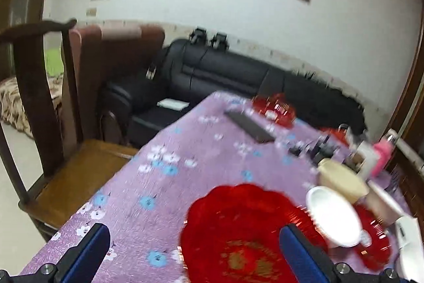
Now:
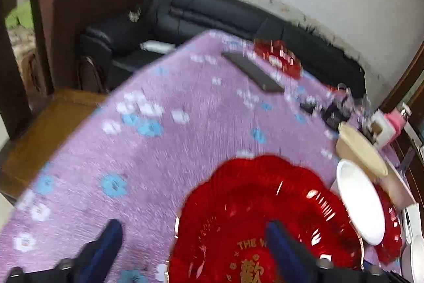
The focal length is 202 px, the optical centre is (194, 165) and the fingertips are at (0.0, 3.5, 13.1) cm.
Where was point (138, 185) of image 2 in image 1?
[163, 203]
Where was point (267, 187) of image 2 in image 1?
[247, 206]
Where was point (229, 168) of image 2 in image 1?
[216, 191]
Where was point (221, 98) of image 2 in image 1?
[221, 149]
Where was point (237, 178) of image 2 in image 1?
[223, 198]
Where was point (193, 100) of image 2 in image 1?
[200, 151]
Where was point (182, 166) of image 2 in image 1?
[191, 193]
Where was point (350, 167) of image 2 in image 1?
[324, 192]
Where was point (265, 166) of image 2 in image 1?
[244, 192]
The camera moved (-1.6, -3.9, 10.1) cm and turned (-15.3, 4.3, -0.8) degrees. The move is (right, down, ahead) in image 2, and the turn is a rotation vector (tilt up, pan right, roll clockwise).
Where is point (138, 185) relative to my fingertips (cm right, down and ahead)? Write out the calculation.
In image 1: (163, 203)
Lens distortion: small
Without the rotation = (163, 203) rotated by (15.3, -4.3, 0.8) degrees = (148, 148)
Disparity in y = 148 - 185 = -37 px
Pixels from centre = 148 - 165 = -17 px
Depth = (focal length * move down - pixels from centre * move ahead) / disparity = (202 * (-3.9) - (-17) * 10.1) / (-37) = (-787.8 - (-171.7)) / (-37) = -616.1 / (-37) = 16.7 cm
Right of the camera: about -4.8 cm
Down from the camera: about 1.7 cm
From the fingertips = (right, down, depth) - fingertips = (-4.8, 1.7, 16.7) - (0.0, 3.5, 13.1) = (-4.8, -1.8, 3.6) cm
Between the fingers? no
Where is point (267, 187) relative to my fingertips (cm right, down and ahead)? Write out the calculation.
In image 1: (247, 206)
Lens distortion: small
Without the rotation = (247, 206) rotated by (15.3, -4.3, 0.8) degrees = (230, 152)
Disparity in x = 230 - 267 = -37 px
Pixels from centre = 230 - 194 = 36 px
Depth = (focal length * move right - pixels from centre * move ahead) / disparity = (202 * (-1.6) - 36 * 10.1) / (-37) = (-323.2 - 363.6) / (-37) = -686.8 / (-37) = 18.6 cm
Right of the camera: about 7.0 cm
Down from the camera: about 2.1 cm
From the fingertips = (right, down, depth) - fingertips = (7.0, 2.1, 18.6) - (0.0, 3.5, 13.1) = (7.0, -1.4, 5.5) cm
Between the fingers? no
